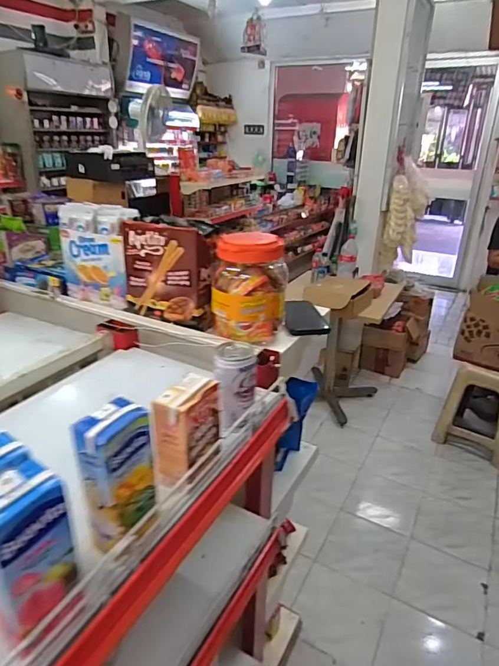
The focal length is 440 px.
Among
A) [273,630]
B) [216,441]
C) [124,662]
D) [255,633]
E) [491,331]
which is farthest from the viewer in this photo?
[491,331]

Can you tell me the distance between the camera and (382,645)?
1465 millimetres

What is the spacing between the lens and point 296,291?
231.4cm

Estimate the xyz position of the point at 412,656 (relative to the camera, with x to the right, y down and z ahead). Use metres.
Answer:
(0.533, 1.056, 1.445)

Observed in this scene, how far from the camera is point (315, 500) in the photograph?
220.8 centimetres

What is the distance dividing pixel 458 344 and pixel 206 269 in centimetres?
200.1

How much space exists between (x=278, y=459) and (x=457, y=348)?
1.779 meters

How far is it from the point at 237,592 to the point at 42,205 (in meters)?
0.982

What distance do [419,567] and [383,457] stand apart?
0.743m

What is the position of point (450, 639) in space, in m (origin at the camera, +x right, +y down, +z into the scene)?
(0.686, 1.041, 1.505)

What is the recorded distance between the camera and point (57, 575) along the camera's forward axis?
31.2 cm

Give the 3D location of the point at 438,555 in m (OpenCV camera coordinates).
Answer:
(0.734, 0.862, 1.716)

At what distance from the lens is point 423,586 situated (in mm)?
1652

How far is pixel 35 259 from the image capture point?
3.632 feet

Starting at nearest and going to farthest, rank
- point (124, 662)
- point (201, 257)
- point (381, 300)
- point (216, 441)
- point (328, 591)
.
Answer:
1. point (216, 441)
2. point (124, 662)
3. point (201, 257)
4. point (328, 591)
5. point (381, 300)

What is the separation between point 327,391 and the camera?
2797 millimetres

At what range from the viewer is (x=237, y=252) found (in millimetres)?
734

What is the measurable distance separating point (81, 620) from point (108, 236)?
666 mm

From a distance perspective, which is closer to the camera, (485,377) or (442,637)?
(442,637)

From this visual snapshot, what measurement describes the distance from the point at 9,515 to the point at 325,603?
166.3 cm

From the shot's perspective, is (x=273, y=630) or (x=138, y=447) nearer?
(x=138, y=447)

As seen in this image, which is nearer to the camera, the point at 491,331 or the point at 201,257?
the point at 201,257

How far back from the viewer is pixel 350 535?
1.814 meters
